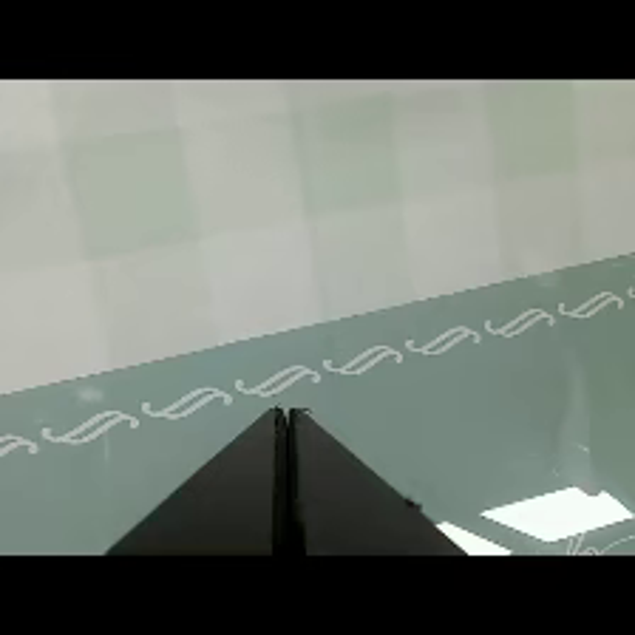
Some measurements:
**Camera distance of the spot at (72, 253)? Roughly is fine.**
It's 9 in away.

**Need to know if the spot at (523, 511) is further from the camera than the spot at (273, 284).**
Yes.

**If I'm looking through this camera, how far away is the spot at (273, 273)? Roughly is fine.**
10 in or so.

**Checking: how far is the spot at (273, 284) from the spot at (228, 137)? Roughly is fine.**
Approximately 2 in.

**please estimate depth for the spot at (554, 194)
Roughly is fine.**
About 11 in from the camera.

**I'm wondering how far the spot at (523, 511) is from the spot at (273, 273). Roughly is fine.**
roughly 6 in

